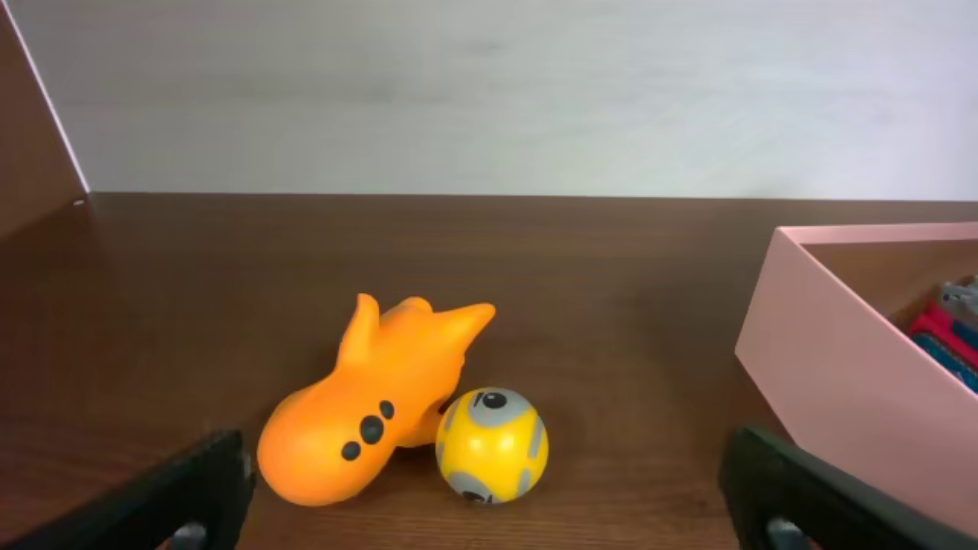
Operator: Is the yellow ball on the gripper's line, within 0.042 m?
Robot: No.
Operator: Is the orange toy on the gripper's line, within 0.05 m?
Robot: No.
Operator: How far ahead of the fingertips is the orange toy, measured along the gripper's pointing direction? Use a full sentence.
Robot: Only counting the approach direction, the orange toy is forward of the fingertip plane by 0.122 m.
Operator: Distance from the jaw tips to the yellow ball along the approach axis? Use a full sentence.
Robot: The forward offset of the yellow ball from the gripper's fingertips along the tool axis is 0.105 m.
